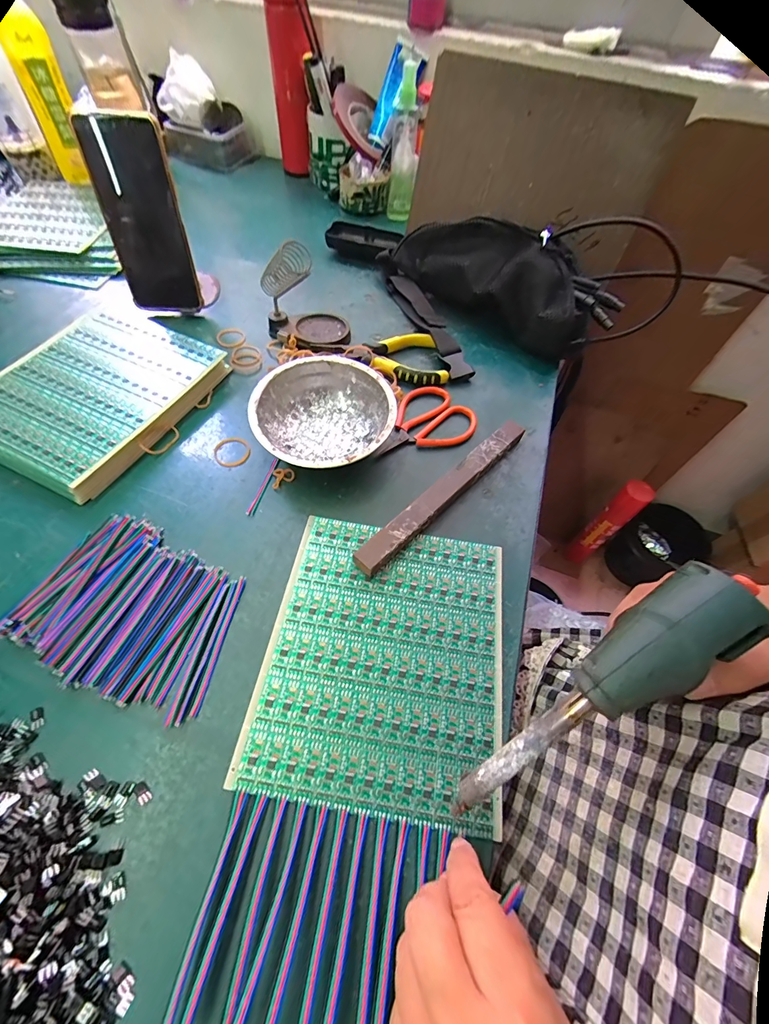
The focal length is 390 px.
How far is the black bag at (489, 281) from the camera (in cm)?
48.3
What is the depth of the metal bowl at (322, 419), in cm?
36.9
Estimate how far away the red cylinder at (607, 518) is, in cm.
101.5
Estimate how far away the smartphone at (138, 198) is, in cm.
41.5
